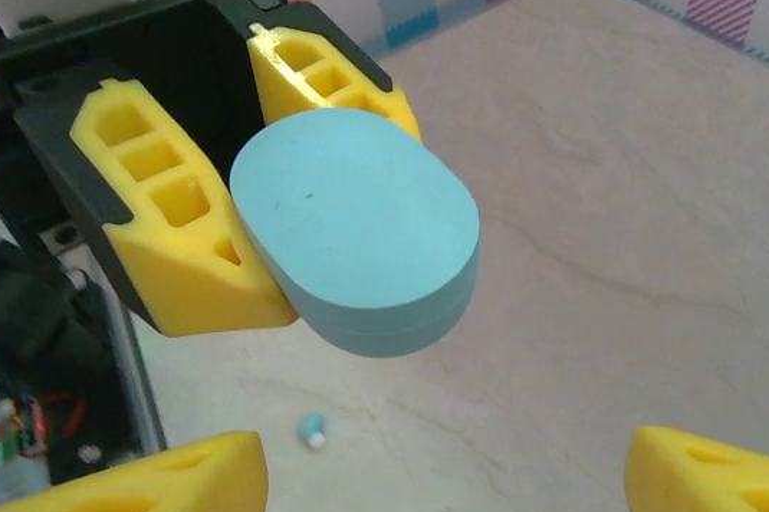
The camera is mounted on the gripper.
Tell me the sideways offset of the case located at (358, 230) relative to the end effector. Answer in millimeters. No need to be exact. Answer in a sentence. The lateral move that lines the hand up with the case located at (358, 230) is 16 millimetres left.
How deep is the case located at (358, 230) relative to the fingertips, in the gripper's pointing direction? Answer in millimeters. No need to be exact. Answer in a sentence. For the fingertips to be even with the case located at (358, 230), the arm must advance 26 millimetres.
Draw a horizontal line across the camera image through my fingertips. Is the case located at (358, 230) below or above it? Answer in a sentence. The case located at (358, 230) appears above the fingertips in the camera image.
